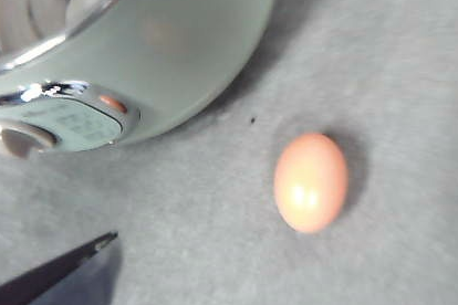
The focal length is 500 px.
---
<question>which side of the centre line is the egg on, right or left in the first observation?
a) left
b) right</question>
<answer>b) right</answer>
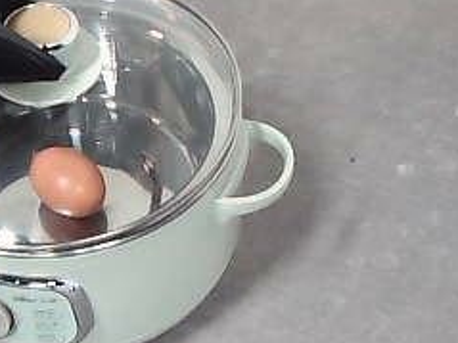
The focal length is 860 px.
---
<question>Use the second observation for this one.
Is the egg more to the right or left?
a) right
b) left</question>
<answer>b) left</answer>
